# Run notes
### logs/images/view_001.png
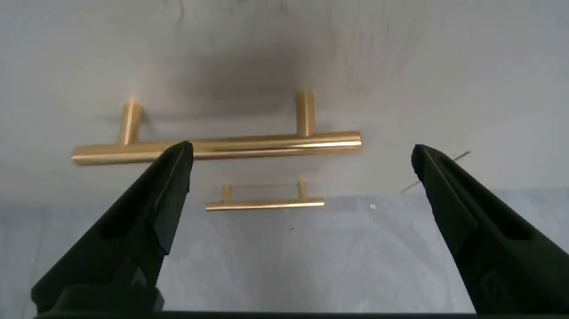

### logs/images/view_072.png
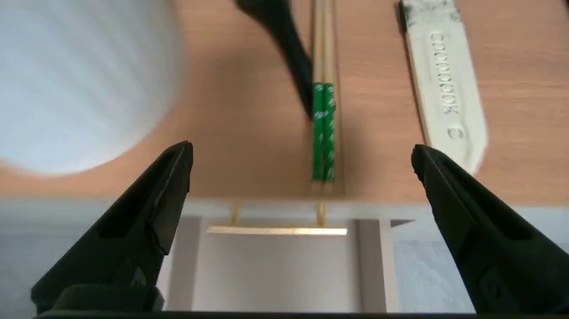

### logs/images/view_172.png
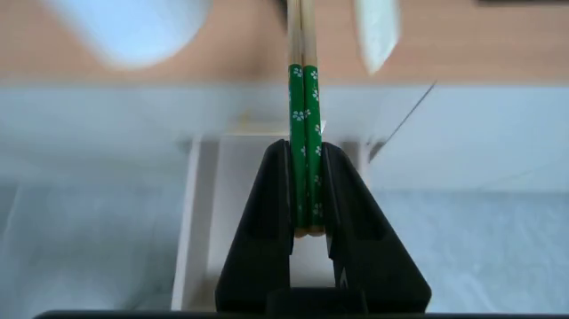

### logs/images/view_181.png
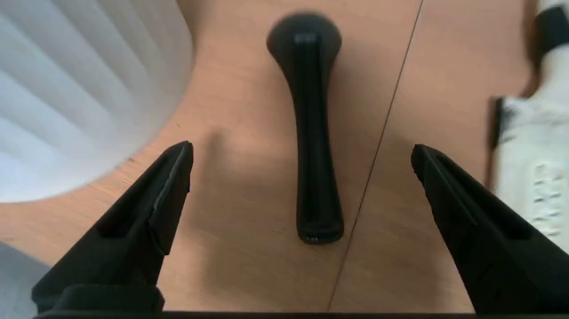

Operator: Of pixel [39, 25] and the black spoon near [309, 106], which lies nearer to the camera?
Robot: Pixel [39, 25].
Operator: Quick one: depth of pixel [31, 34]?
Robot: About 101 mm.
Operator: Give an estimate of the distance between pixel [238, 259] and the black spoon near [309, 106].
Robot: About 85 mm.
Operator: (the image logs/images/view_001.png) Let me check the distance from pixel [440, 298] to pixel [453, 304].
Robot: About 20 mm.
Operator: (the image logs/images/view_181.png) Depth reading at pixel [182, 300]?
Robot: About 130 mm.
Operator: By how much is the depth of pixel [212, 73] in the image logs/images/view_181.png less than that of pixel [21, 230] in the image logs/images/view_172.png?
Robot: 880 mm.
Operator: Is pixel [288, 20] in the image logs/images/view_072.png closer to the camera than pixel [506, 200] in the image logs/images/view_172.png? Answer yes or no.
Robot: Yes.
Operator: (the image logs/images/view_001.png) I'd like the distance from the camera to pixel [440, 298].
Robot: About 479 mm.
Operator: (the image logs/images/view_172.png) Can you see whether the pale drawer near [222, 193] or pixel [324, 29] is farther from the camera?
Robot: The pale drawer near [222, 193].
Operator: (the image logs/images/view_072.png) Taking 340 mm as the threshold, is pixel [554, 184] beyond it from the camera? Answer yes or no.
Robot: No.
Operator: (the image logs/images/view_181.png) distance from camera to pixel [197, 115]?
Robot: About 171 mm.
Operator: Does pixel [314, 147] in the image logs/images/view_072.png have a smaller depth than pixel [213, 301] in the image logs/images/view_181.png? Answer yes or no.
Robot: No.
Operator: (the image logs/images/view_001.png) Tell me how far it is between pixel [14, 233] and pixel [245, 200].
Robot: About 511 mm.
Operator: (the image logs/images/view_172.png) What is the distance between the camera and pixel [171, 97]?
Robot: About 398 mm.
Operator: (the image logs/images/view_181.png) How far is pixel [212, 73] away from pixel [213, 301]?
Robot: About 132 mm.
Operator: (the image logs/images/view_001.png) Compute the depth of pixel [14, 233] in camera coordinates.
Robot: About 568 mm.
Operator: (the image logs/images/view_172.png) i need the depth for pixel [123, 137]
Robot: About 564 mm.
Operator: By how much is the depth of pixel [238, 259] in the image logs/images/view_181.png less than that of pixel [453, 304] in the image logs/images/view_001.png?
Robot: 339 mm.
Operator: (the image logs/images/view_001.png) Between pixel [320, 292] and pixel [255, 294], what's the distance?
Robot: About 112 mm.
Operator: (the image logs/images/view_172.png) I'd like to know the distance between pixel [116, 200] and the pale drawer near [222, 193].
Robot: About 617 mm.
